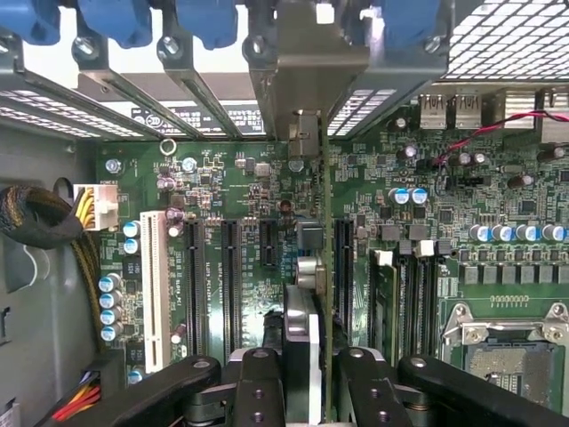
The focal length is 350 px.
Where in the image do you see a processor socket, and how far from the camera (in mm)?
(502, 351), 196 mm

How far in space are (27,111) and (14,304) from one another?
0.264 feet

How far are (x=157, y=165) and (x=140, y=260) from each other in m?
0.052

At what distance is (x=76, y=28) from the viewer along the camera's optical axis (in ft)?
0.264

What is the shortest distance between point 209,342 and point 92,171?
117 millimetres

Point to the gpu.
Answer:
(302, 334)

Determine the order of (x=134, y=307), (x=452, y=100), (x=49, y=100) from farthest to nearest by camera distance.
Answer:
(x=134, y=307) → (x=452, y=100) → (x=49, y=100)

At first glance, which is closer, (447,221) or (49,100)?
(49,100)

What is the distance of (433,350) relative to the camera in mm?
196

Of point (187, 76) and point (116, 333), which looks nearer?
point (187, 76)

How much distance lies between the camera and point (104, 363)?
0.600 ft

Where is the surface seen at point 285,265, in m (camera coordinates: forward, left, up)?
(0.195, -0.001, -0.027)

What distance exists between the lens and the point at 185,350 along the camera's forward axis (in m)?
0.196

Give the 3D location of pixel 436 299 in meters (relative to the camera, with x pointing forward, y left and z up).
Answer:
(0.193, -0.085, -0.045)

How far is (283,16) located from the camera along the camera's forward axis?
79mm

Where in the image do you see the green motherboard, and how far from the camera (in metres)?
(222,190), 0.193 metres

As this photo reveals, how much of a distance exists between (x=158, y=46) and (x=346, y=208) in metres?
0.134

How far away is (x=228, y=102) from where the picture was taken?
0.119m

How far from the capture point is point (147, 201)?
19.3 cm

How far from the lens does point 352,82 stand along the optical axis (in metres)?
0.090
